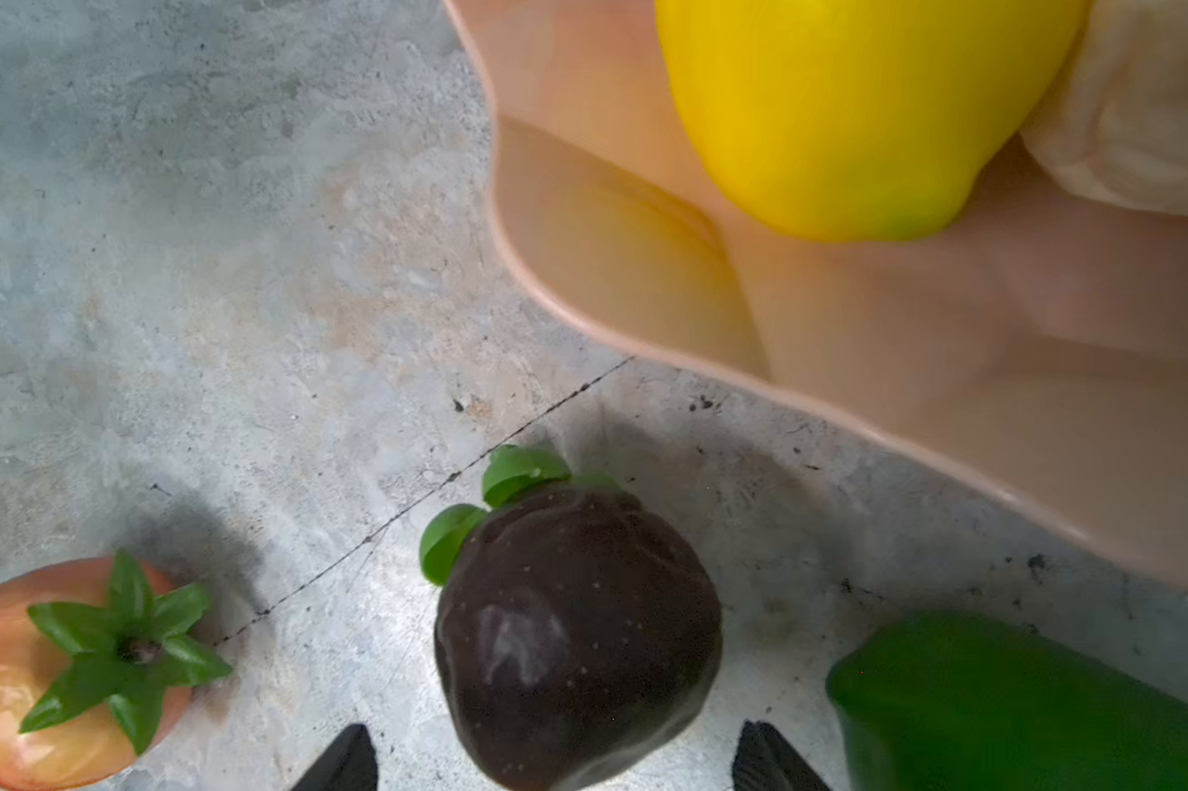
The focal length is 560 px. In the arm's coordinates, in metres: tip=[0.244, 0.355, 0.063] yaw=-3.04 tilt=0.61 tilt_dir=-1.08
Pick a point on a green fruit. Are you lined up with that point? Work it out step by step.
Green fruit: pixel (1060, 773)
Going straight down, the gripper lands at: (547, 754)
Gap right in the picture ≈ 0.079 m
Gap up in the picture ≈ 0.000 m
Picture right, in the arm's axes = (cos(yaw), sin(yaw)) = (cos(-3.04), sin(-3.04)) = (-0.995, -0.101)
Picture up, in the arm's axes = (-sin(yaw), cos(yaw)) = (0.101, -0.995)
Move = gap right × picture right + gap up × picture up = 0.079 × (-0.995, -0.101) + 0.000 × (0.101, -0.995) = (-0.079, -0.008) m
New position = tip + move = (0.244, 0.355) + (-0.079, -0.008) = (0.165, 0.347) m
Length of the move = √((-0.079)² + (-0.008)²) = 0.079 m
Lined up (within 0.02 m)? 0.079 ≥ 0.02, so no
